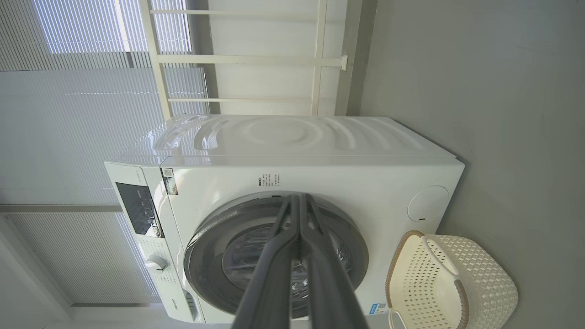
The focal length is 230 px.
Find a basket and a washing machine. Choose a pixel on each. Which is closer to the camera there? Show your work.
Basket: pixel (464, 297), depth ≈ 34.9 cm
Washing machine: pixel (206, 177), depth ≈ 45.5 cm
Comparison: 34.9 < 45.5
Answer: basket
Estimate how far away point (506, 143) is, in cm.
41.7
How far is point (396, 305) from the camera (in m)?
0.582
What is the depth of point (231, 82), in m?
1.087
